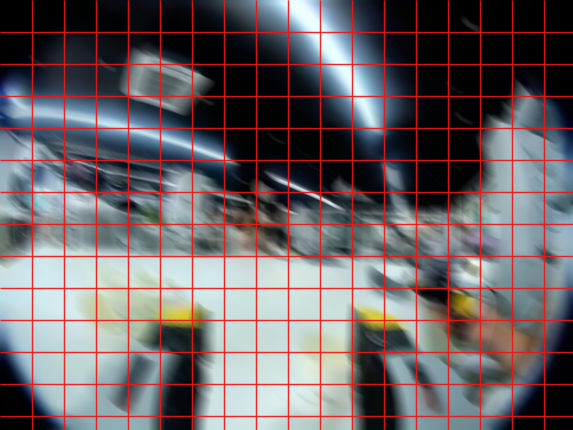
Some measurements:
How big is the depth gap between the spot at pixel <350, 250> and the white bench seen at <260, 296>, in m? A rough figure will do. 1.4 m
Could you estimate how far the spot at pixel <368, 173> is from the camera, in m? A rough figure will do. 4.1 m
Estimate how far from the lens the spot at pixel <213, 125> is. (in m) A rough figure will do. 2.8 m
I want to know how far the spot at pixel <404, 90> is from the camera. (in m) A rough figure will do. 1.5 m
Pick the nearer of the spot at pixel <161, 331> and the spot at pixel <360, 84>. the spot at pixel <161, 331>
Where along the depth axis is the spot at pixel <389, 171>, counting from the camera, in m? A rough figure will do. 3.7 m
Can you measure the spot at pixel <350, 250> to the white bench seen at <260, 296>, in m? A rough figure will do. 1.6 m
